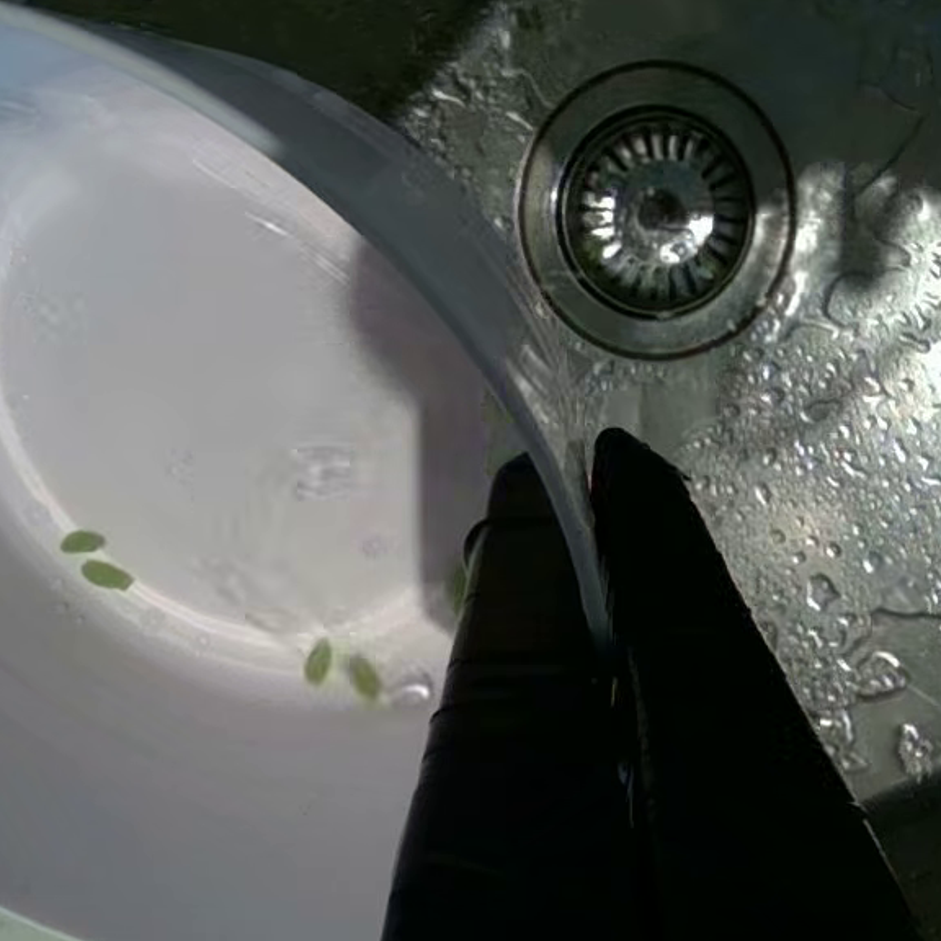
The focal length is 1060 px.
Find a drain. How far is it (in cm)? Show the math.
Location: (655, 177)
Edges: (655, 64), (655, 356)
Size in pixels = 356 - 64 = 292 px
Physical size ≈ 11.3 cm
Distance from the camera = focal length * physical size / size in pixels = 1060 * 11.3 / 292 = 41.0 cm
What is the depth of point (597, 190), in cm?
42.6
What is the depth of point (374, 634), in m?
0.17
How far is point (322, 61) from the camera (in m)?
0.38
